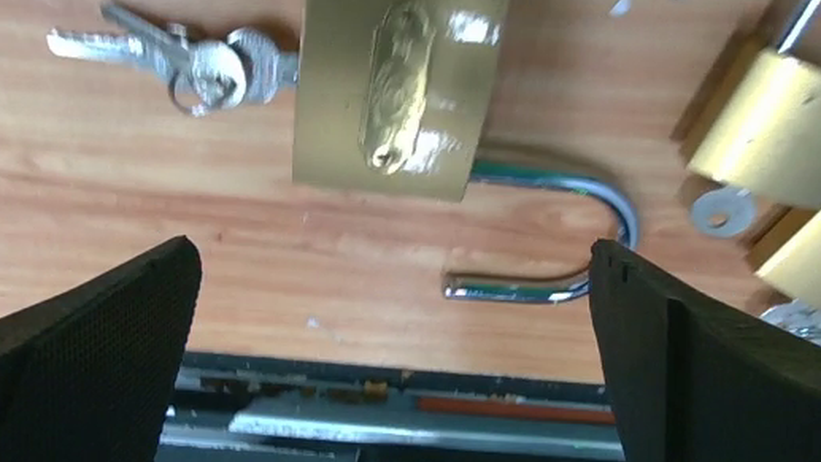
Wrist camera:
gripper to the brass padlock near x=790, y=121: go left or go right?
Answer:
Confirmed: right.
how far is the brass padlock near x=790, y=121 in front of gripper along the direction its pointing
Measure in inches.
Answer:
2.0 inches more.
